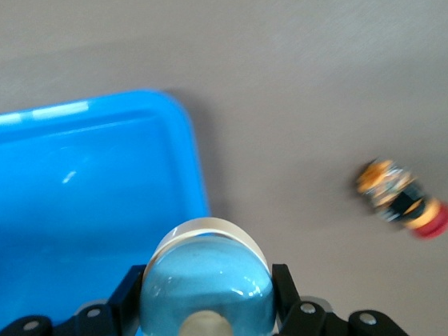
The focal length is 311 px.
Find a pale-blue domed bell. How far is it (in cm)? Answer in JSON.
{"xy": [207, 291], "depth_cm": 11.8}
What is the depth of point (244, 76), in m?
0.26
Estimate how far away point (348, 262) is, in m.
0.31
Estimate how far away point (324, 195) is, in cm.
29.3
